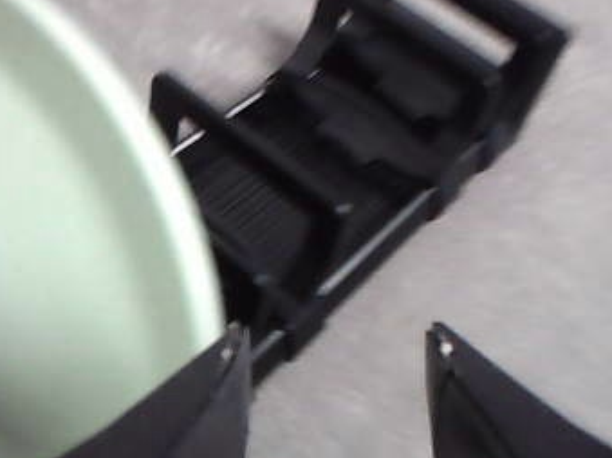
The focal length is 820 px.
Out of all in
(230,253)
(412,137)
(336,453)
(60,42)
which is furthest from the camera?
(412,137)

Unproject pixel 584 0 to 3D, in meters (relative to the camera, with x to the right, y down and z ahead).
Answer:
(0.197, -0.162, 0.567)

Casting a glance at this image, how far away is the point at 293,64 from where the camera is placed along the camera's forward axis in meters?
0.440

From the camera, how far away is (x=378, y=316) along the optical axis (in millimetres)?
383

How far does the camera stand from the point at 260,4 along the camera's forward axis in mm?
507

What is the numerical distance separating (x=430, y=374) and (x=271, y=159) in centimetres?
21.1

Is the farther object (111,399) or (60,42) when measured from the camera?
(111,399)

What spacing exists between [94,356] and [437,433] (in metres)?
0.140

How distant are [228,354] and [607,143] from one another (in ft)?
1.355

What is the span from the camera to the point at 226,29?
488 mm

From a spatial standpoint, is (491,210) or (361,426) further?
(491,210)

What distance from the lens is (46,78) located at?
21.6cm

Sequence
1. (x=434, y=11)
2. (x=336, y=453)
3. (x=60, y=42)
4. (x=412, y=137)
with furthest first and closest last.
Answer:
(x=434, y=11) → (x=412, y=137) → (x=336, y=453) → (x=60, y=42)

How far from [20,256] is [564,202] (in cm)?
30.1

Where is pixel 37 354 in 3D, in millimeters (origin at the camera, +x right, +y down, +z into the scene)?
(-81, 38, 254)

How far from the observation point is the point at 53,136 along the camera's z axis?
0.747 feet

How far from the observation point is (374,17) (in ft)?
1.322

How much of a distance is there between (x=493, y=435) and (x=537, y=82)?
362 millimetres

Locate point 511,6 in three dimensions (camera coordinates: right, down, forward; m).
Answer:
(0.106, -0.115, 0.414)

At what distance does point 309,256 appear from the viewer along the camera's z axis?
1.125ft

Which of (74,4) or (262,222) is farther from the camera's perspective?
(74,4)

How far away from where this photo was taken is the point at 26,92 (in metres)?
0.229

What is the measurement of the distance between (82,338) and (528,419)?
0.550 feet
